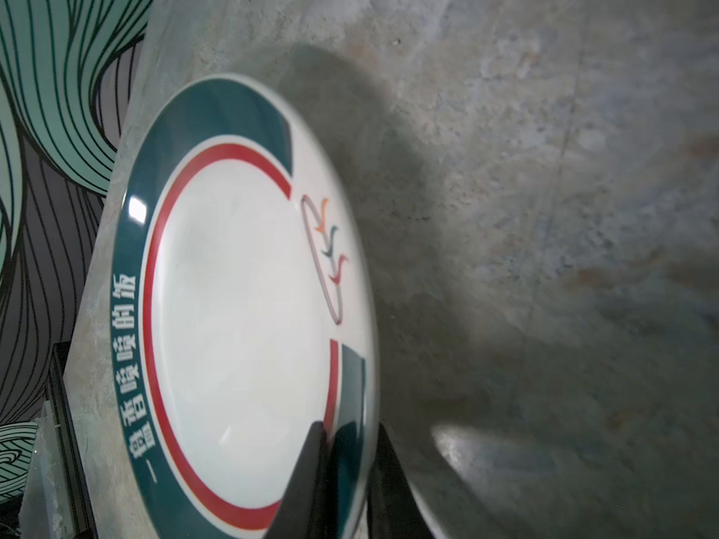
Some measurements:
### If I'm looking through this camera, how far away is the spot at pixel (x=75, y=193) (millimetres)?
295 mm

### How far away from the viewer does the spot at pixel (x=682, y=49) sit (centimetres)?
6.9 cm

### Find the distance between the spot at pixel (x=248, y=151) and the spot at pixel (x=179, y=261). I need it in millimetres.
86 mm

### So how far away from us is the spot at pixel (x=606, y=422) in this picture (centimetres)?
7.3 cm

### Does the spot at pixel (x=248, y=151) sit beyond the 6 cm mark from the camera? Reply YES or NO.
YES

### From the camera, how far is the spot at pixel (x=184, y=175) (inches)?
6.1 in

